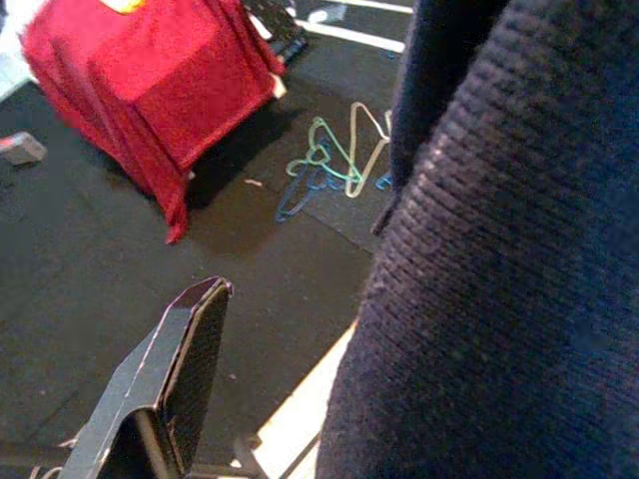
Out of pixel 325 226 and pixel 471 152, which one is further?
pixel 325 226

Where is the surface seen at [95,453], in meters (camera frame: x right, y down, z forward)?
(-0.035, 0.033, 0.062)

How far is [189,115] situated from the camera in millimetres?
954

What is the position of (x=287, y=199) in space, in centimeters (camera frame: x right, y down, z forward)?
(-8.7, -10.1, 104.0)

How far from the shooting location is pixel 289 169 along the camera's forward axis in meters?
1.102

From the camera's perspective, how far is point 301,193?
3.386 ft

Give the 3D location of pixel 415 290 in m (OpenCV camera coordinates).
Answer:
(0.015, 0.008, 0.064)

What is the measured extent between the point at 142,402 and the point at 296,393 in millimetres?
797

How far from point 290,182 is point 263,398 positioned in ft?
1.758

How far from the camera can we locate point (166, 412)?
69mm

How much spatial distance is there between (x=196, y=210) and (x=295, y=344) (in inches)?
19.81

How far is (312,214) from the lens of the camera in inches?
38.96

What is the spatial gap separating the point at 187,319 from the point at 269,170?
3.500 ft

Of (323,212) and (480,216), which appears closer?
(480,216)

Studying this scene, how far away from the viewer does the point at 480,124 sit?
2.37 inches

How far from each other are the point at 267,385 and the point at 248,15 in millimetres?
824

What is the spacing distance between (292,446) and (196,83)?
80.5cm

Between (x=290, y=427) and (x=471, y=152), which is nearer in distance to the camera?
(x=471, y=152)

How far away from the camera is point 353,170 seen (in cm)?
101.0

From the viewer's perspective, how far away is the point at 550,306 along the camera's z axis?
61 millimetres

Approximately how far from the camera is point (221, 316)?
10.7 centimetres
